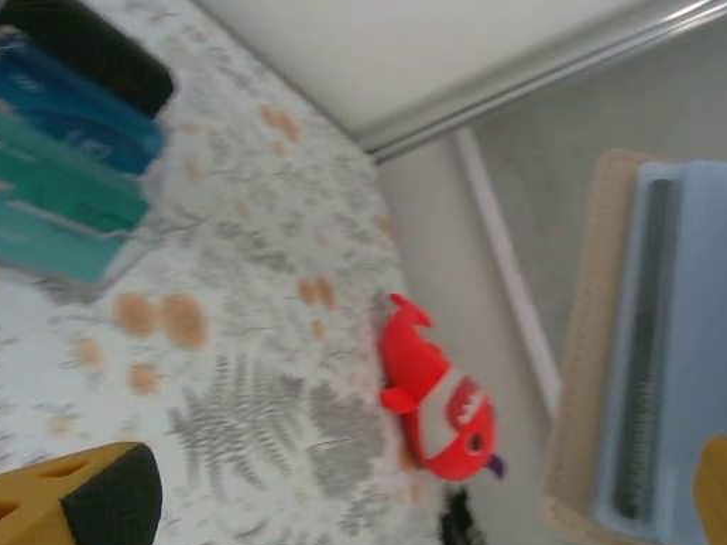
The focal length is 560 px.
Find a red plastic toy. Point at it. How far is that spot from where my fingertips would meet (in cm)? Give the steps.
Where the fingertips would meet: at (424, 467), depth ≈ 9.3 cm
Red plastic toy: at (445, 408), depth ≈ 60.7 cm
Ahead = object depth - fingertip depth = 60.7 - 9.3 = 51.4 cm
Right of the fingertips ≈ 3.3 cm
Down from the fingertips ≈ 12.7 cm
Total distance = √(ahead² + right² + down²) = √(51.4² + 3.3² + 12.7²) = 53.0 cm
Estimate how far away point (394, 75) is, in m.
0.827
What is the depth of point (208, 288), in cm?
40.5
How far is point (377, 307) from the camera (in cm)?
69.9
